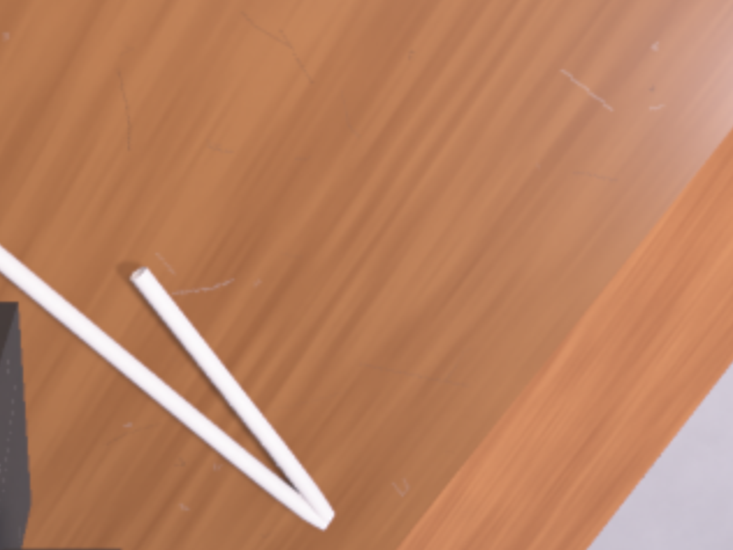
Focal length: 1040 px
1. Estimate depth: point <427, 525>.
From the lens, point <427, 525> is about 421 millimeters away.
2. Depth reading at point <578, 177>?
Relative to the camera, point <578, 177> sits at a depth of 365 millimeters.
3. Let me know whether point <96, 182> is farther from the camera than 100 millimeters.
yes
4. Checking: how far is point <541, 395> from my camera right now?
The range from the camera to point <541, 395> is 403 millimeters.
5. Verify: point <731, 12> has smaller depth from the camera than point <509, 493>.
yes
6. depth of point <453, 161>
The photo places point <453, 161> at a depth of 354 millimeters.
